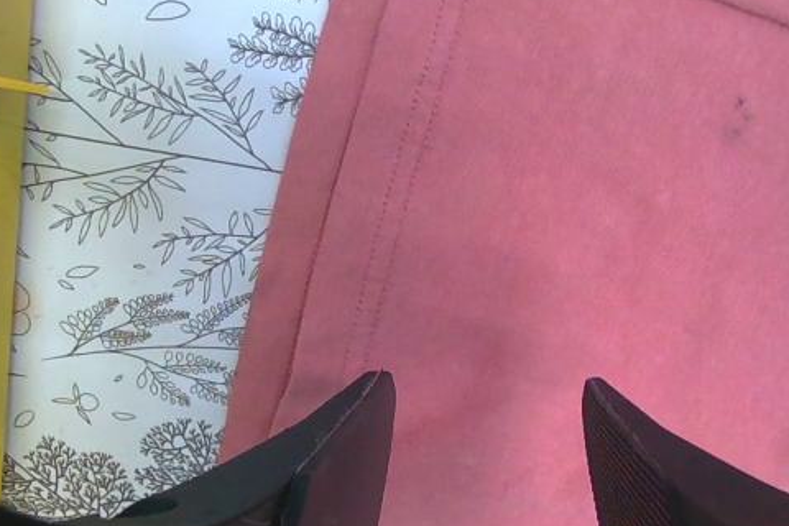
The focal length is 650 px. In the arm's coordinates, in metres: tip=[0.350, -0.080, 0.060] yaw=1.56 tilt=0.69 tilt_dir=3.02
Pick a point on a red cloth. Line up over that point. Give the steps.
Red cloth: pixel (623, 147)
Where the gripper would land: (470, 344)
Offset right in the image ≈ 0.044 m
Offset up in the image ≈ 0.058 m
Image right, in the arm's axes = (cos(yaw), sin(yaw)) = (cos(1.56), sin(1.56)) = (0.011, 1.000)
Image up, in the arm's axes = (-sin(yaw), cos(yaw)) = (-1.000, 0.011)
Move = offset right × image right + offset up × image up = 0.044 × (0.011, 1.000) + 0.058 × (-1.000, 0.011) = (-0.058, 0.045) m
Goal = tip + move = (0.350, -0.080) + (-0.058, 0.045) = (0.292, -0.035) m
Distance to move = √((-0.058)² + 0.045²) = 0.073 m
Lined up to begin with (within 0.02 m)? 0.073 ≥ 0.02, so no
